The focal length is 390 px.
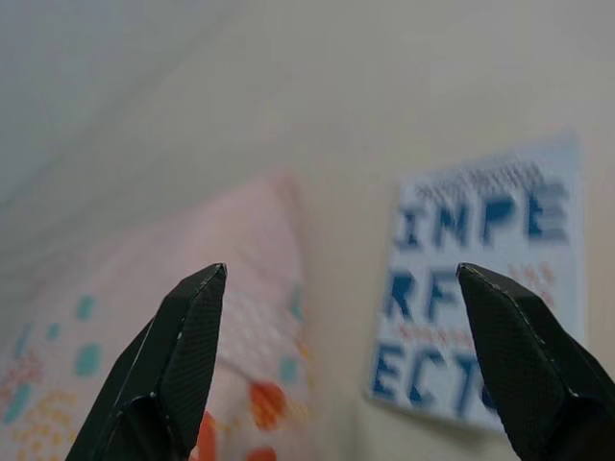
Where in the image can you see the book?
[442, 264]

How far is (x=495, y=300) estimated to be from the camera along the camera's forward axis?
0.089 m

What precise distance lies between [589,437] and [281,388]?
218 millimetres

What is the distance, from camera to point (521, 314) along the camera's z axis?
0.260 ft

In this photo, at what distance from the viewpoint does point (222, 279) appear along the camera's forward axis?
109 mm

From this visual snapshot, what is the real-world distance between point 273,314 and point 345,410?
8.9 centimetres

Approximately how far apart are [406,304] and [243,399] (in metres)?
0.131

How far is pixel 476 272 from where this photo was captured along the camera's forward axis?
10.2 cm

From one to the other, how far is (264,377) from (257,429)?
0.102ft

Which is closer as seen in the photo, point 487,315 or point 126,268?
point 487,315

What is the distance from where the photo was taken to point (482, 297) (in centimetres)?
9.6

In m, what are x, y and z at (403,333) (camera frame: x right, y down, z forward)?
(0.068, 0.078, 0.280)

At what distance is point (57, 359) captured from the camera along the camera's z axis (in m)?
0.315

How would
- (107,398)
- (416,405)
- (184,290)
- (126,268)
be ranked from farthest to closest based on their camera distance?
(126,268), (416,405), (184,290), (107,398)

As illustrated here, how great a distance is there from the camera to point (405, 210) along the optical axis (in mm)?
324

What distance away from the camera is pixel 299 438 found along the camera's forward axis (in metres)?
0.258

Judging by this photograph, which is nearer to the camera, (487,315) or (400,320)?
(487,315)

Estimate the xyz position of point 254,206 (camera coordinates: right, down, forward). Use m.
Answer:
(-0.050, -0.017, 0.360)
